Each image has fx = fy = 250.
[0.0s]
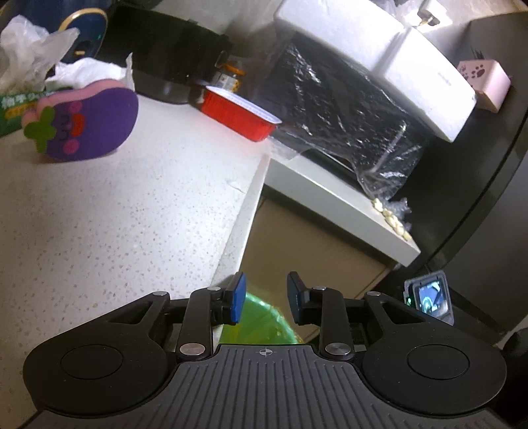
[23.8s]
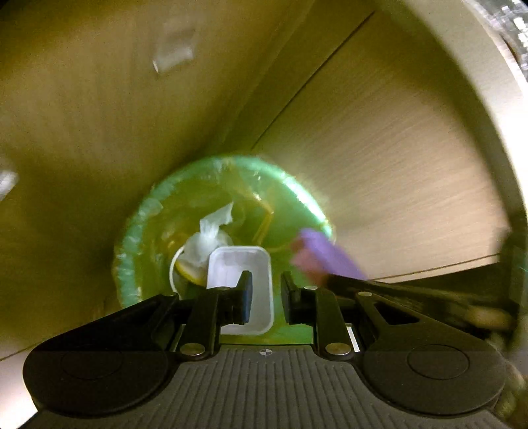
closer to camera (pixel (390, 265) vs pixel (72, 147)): pixel (72, 147)
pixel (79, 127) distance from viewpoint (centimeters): 8.5
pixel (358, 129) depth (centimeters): 23.1
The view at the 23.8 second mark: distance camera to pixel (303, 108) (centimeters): 24.9
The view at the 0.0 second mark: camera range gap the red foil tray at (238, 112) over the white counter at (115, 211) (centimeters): 29.5
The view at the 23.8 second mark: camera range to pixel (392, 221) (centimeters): 29.1
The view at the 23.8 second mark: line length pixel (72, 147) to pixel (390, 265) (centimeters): 41.2
